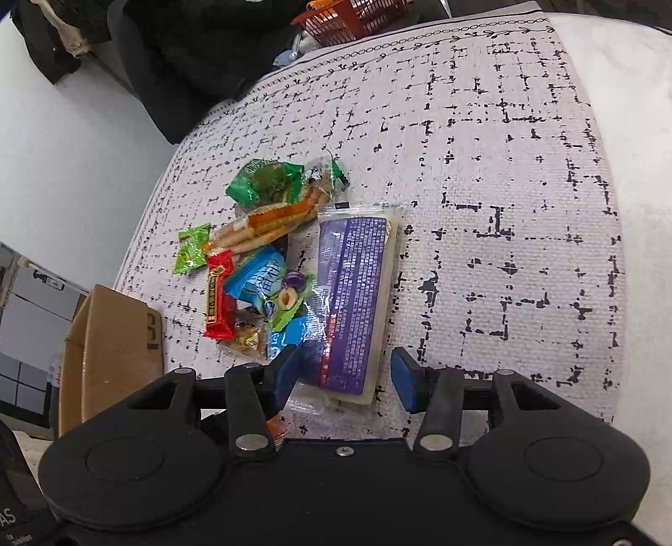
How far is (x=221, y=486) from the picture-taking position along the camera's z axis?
0.04 m

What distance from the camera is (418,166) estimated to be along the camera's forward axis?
0.21m

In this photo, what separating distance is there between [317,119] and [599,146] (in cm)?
26.9

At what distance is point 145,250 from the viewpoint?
427mm

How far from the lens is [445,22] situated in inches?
10.66

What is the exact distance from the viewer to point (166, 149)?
1.30m

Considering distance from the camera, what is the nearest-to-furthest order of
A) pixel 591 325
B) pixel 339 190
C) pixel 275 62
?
pixel 591 325 → pixel 339 190 → pixel 275 62

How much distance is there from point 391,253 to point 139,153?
1524 mm

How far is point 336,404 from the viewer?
17.0 centimetres

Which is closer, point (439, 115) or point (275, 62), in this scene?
point (439, 115)

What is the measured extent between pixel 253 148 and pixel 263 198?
15.1 cm

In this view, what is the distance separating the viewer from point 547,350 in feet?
0.42

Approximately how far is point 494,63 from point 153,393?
32.3cm

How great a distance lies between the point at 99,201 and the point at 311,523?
151.5cm

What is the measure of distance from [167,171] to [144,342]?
14.04 inches

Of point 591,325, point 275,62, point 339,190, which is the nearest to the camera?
point 591,325

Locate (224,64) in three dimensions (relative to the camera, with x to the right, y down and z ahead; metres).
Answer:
(-0.201, -0.356, 0.409)

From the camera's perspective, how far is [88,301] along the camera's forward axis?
0.880ft

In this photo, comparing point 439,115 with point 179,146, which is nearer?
point 439,115

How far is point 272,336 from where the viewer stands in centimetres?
18.1

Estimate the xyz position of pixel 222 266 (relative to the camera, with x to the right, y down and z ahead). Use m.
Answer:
(-0.094, -0.009, 0.228)

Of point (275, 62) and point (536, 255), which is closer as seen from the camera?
point (536, 255)

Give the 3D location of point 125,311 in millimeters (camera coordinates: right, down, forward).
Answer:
(-238, 37, 280)
